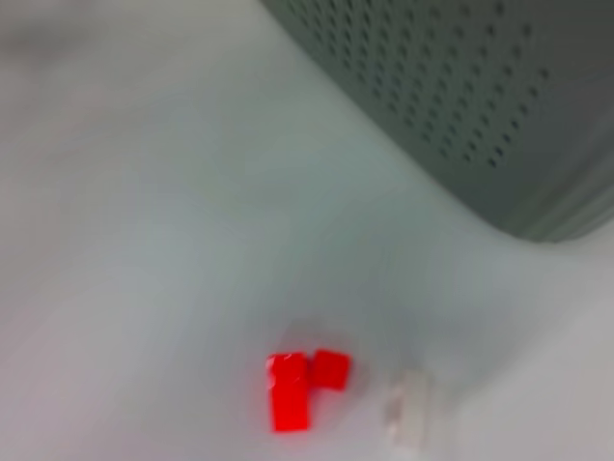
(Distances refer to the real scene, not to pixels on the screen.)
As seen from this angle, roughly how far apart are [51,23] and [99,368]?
20.6cm

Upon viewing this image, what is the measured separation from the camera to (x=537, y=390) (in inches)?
10.34

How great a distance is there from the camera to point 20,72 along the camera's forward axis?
0.339 m

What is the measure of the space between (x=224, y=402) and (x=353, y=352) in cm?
6.4

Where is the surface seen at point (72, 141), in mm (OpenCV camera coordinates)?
(-127, -48, 322)

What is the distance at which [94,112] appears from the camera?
0.327m

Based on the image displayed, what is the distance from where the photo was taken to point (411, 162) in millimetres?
302

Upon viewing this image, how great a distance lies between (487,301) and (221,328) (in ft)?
0.419

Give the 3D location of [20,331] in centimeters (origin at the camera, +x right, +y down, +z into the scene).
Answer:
(-14.0, 5.0, 29.0)

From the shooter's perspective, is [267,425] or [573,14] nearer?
[573,14]

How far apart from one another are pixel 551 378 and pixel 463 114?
13.0 cm

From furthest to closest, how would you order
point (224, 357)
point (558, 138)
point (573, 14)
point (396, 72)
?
point (224, 357) → point (396, 72) → point (558, 138) → point (573, 14)

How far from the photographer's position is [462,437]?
0.259 m

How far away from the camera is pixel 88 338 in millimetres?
286

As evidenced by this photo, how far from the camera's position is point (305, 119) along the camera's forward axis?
31.6 cm

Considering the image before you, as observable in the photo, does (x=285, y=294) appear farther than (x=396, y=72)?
Yes

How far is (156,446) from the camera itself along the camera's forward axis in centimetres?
26.8

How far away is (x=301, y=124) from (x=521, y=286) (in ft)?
0.457

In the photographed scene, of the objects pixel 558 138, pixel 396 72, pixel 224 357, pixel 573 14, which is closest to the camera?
pixel 573 14

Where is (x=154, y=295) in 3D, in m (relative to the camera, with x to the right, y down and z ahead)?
(-0.075, 0.032, 0.291)

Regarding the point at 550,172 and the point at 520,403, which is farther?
the point at 520,403

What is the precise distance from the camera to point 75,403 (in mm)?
277

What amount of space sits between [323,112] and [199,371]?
14.9 cm
